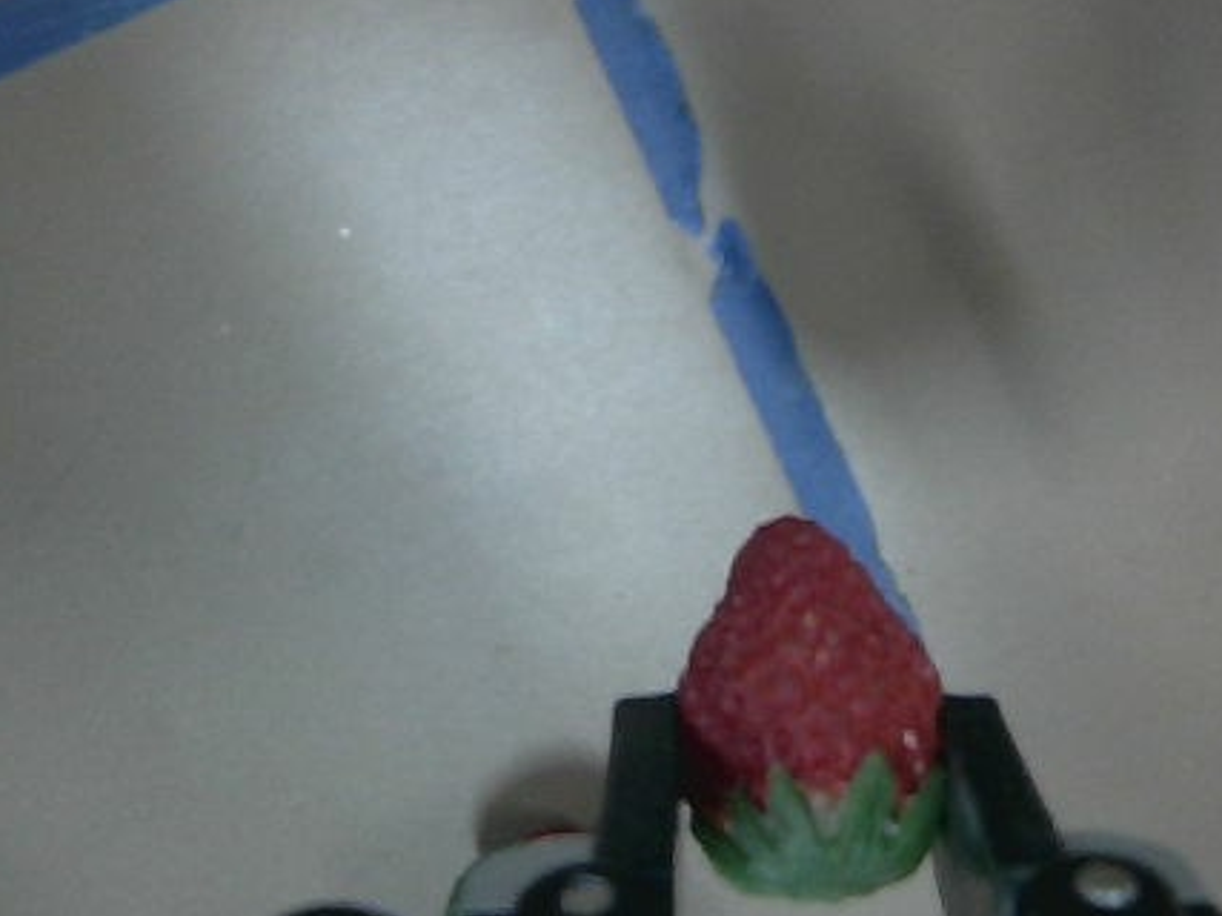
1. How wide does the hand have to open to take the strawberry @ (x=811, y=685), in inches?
1.1
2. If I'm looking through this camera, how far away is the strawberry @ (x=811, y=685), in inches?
5.4
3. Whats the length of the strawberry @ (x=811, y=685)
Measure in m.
0.040
